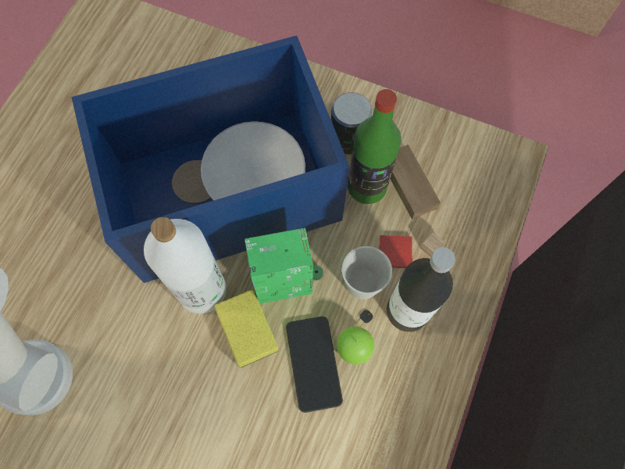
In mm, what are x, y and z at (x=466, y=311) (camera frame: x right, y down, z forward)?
(273, 137, 1064)

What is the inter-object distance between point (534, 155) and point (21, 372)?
3.213 ft

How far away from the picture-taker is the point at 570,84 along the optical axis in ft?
6.73

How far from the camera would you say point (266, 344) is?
100.8cm

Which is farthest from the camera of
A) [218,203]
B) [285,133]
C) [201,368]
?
[285,133]

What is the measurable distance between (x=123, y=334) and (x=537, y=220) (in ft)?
4.41

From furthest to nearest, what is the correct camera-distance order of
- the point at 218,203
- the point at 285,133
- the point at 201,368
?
1. the point at 285,133
2. the point at 201,368
3. the point at 218,203

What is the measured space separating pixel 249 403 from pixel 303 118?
0.52 m

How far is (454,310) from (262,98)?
522mm

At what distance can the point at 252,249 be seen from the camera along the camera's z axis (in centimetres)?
92.4

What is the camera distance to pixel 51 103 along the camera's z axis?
1207 millimetres

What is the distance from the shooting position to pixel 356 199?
1.13m

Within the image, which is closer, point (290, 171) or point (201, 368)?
point (201, 368)

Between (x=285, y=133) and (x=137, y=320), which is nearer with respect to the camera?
(x=137, y=320)

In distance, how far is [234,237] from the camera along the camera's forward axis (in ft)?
3.35

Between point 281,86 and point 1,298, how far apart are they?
596mm

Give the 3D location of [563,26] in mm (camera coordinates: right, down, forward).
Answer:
(894, -741, 2130)

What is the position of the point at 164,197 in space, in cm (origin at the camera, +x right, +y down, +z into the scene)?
(-28.1, -7.0, 113.4)

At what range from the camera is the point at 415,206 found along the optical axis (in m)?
1.10

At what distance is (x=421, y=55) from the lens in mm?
2089

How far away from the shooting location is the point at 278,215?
1.00 meters

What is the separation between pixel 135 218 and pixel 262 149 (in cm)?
27.3

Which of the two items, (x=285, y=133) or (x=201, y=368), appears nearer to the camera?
(x=201, y=368)
